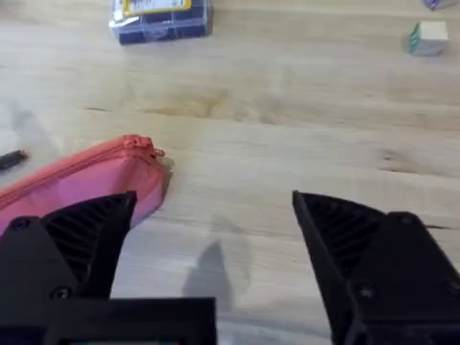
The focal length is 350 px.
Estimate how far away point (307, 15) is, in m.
0.488
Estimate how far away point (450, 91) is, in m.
0.421
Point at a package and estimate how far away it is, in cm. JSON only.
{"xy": [148, 20], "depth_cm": 46.9}
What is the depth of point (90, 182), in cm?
35.2
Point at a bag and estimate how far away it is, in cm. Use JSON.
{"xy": [116, 168], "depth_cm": 35.4}
